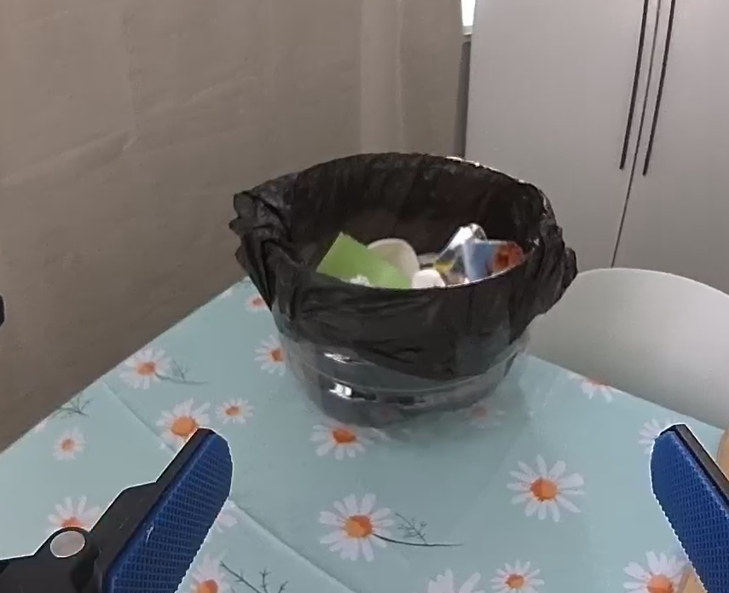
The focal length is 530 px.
Query: point 621,104 or point 583,552 nearer to camera
Result: Point 583,552.
Query: Is point 32,415 more than 300 mm from where the picture was taken?
Result: Yes.
Query: For this image, determine the depth of point 308,374.
Result: About 426 mm.
Query: Tell me the distance from the viewpoint to point 101,219.
Result: About 697 mm.
